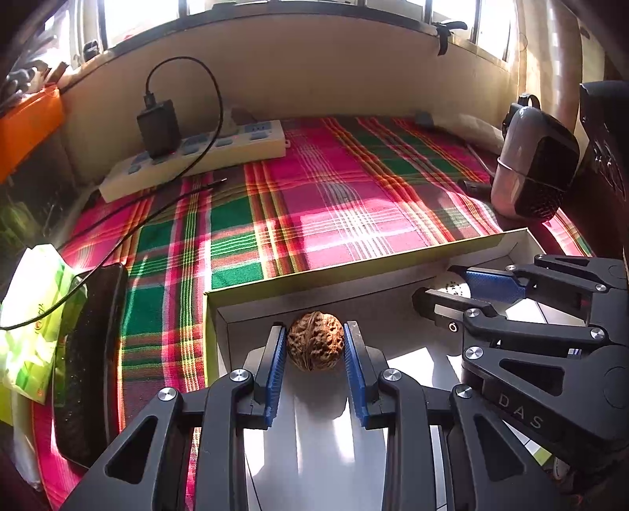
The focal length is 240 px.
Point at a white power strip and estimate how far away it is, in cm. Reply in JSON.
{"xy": [226, 155], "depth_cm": 23.9}
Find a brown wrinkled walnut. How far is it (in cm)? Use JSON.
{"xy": [315, 341], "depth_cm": 10.5}
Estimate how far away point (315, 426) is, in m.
0.102
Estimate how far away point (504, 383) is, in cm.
5.1
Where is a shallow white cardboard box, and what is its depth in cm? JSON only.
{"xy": [321, 452], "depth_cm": 9.3}
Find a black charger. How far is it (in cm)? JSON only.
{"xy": [157, 128], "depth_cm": 20.3}
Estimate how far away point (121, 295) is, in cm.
13.8
